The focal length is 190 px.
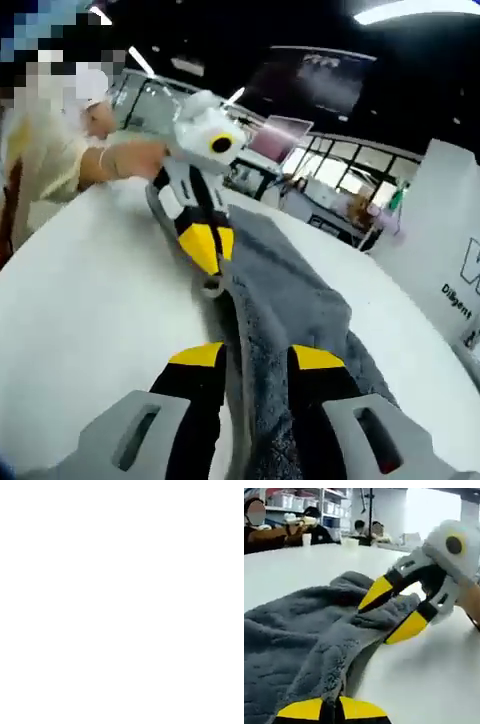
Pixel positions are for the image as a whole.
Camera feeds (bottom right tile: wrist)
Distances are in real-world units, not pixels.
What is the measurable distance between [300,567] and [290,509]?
266.9 cm

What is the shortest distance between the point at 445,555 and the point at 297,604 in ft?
0.769

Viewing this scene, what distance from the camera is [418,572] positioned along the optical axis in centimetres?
23.2

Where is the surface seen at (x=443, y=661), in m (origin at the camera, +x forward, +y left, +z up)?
(0.224, -0.111, -0.071)

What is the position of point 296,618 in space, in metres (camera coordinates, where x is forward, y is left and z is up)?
(0.267, 0.098, -0.019)

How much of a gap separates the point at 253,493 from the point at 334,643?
3342 mm

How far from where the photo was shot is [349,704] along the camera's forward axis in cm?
9.1

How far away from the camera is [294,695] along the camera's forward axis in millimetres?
137

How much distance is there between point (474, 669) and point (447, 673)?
53mm

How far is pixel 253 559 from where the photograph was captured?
77.2 cm

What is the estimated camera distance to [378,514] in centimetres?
569.7

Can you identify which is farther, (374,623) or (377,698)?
(374,623)

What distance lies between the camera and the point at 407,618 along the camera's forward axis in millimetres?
191

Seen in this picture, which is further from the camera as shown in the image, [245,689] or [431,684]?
[431,684]

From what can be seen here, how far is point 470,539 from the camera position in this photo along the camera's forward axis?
18.1 cm

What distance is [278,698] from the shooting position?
13.7cm

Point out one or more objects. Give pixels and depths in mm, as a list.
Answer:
- white tabletop [460, 696]: 168 mm

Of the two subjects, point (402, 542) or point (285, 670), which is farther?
point (402, 542)
